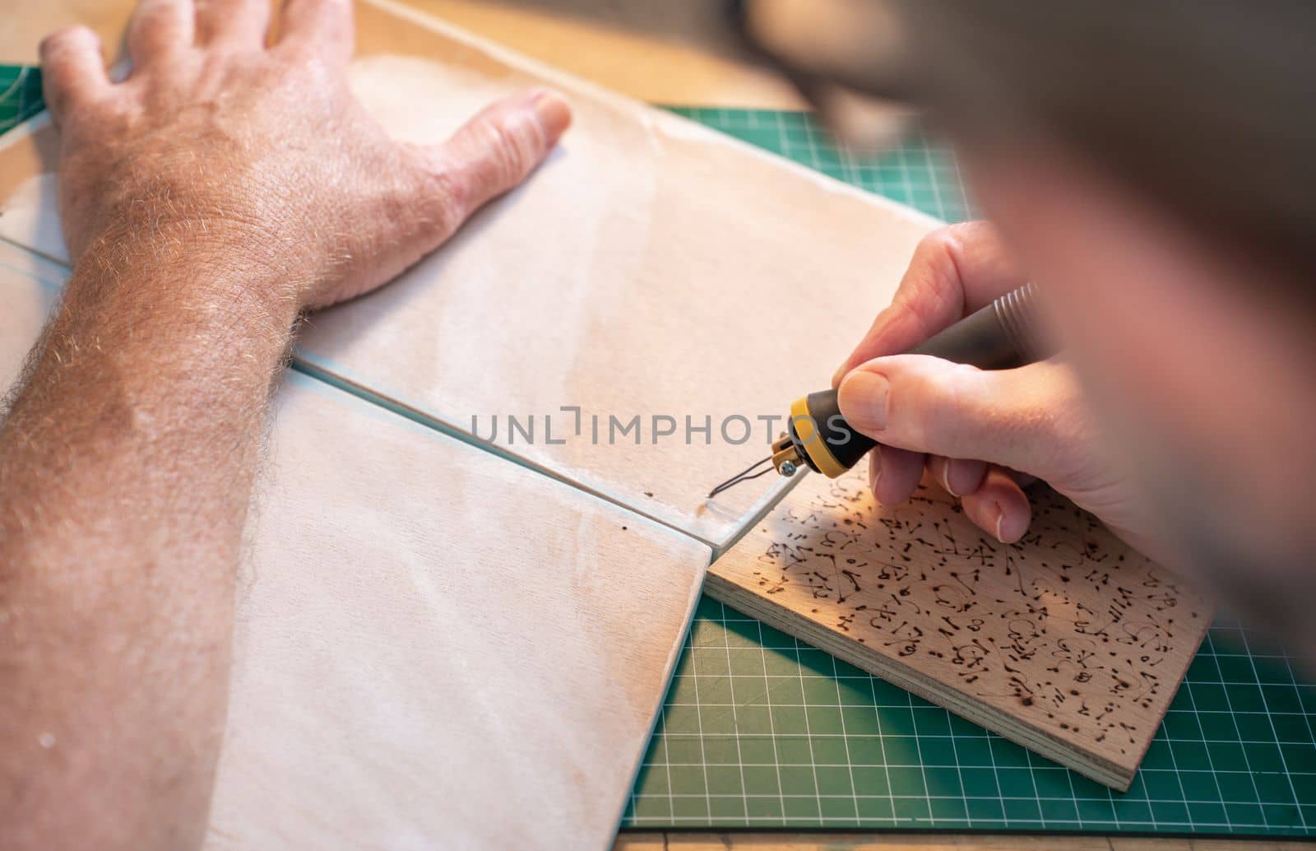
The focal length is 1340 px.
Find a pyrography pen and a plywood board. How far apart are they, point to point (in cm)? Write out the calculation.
Pyrography pen: pixel (956, 344), depth ≈ 35.5 cm
Plywood board: pixel (980, 616), depth ≈ 35.9 cm
Offset across the image ≈ 7.2 cm
Depth offset = 35.9 - 35.5 = 0.4 cm
Distance = √(offset across the image² + depth offset²) = √(7.2² + 0.4²) = 7.2 cm
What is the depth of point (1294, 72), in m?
0.156
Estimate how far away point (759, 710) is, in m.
0.350
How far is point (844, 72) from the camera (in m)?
0.163
